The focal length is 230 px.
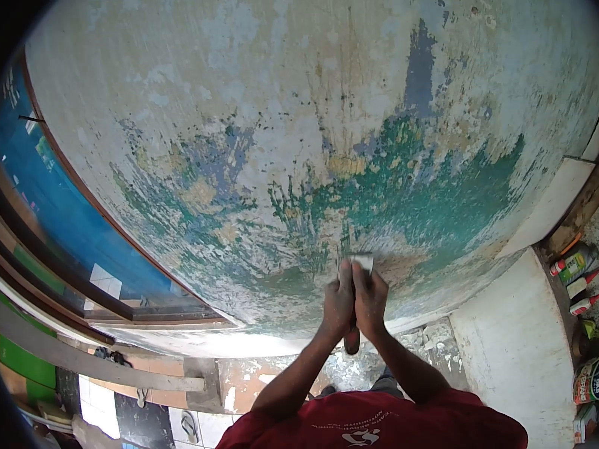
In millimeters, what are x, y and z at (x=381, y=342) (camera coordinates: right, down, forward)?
(135, 200, 337)

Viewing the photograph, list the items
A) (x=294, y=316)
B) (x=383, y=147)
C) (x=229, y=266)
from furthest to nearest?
(x=294, y=316), (x=229, y=266), (x=383, y=147)

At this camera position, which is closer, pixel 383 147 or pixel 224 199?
pixel 383 147

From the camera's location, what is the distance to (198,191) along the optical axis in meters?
0.25

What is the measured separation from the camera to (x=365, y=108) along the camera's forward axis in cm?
19.0

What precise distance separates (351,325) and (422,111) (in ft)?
1.12

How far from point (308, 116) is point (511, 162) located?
328 mm

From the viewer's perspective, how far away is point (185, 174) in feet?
0.74

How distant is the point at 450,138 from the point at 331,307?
302 mm

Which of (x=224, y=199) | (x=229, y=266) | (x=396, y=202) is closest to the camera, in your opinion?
(x=224, y=199)

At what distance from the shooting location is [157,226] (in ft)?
0.91

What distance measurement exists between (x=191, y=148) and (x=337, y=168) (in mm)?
155

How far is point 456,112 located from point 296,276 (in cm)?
37.1

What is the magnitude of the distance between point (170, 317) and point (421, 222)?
32.29 inches

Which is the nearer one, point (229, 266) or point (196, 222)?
point (196, 222)

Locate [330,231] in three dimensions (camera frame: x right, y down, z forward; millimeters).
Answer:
(45, 9, 330)

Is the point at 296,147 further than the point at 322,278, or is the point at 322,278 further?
the point at 322,278

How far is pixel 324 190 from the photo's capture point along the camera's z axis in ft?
0.88

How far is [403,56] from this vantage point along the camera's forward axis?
0.14m

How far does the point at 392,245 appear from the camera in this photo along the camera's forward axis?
0.38 metres

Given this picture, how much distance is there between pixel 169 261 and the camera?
1.144ft

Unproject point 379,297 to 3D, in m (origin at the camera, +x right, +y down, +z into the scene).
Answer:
(0.127, 0.117, 0.342)

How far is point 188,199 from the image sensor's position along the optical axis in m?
0.25
